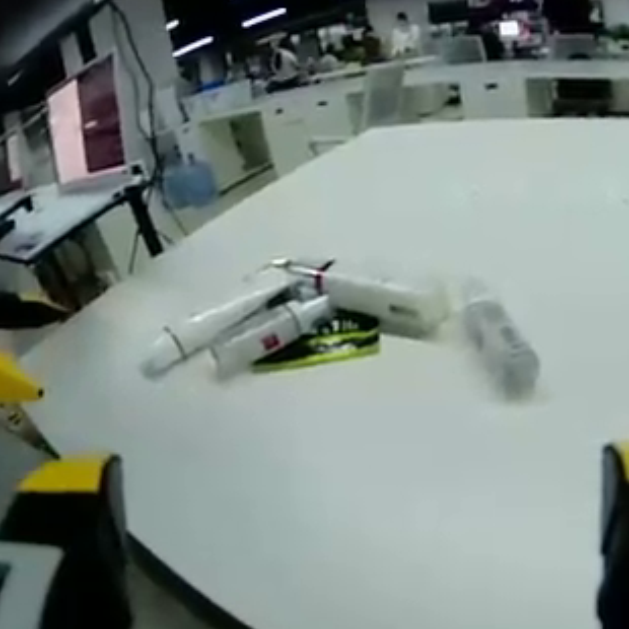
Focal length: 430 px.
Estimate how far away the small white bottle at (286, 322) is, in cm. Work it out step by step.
Actual size ≈ 12.0 cm
Edge pixels: (216, 362), (328, 300)
Size in pixels = √((328 − 216)² + (362 − 300)²) = 128 px
Depth = focal length × actual size / size in pixels = 430 × 12.0 / 128 = 40.3 cm
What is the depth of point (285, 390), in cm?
33.9
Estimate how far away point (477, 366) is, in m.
0.317
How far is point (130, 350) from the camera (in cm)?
43.8
